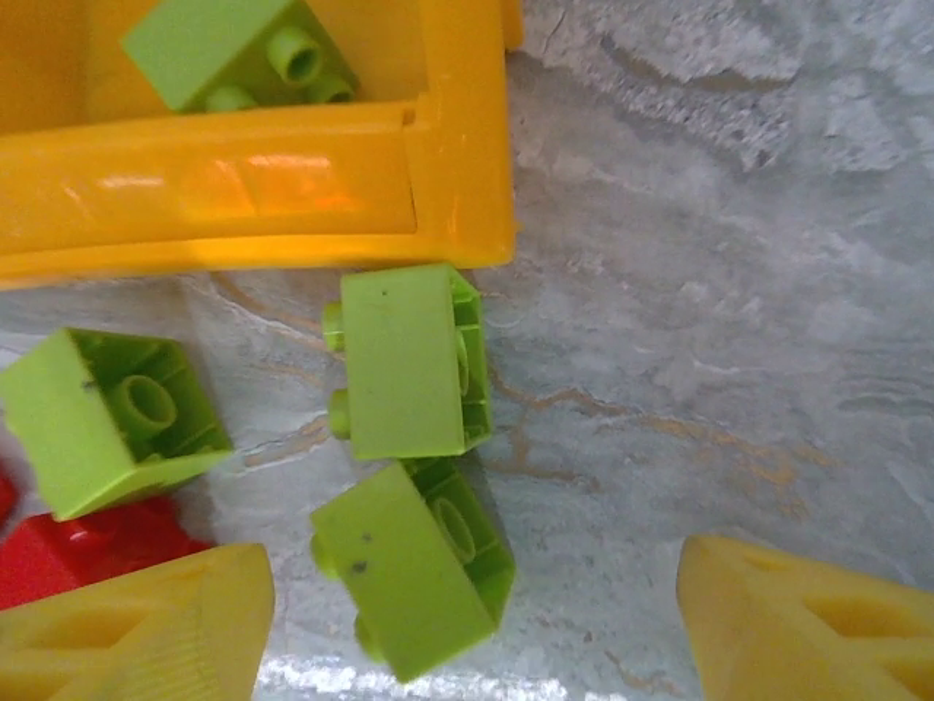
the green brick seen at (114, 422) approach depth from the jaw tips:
20 millimetres
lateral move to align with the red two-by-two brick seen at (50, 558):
Left 78 millimetres
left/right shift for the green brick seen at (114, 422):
Left 67 millimetres
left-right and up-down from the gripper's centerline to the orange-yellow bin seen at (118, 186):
Left 60 millimetres, up 56 millimetres
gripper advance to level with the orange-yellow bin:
29 millimetres
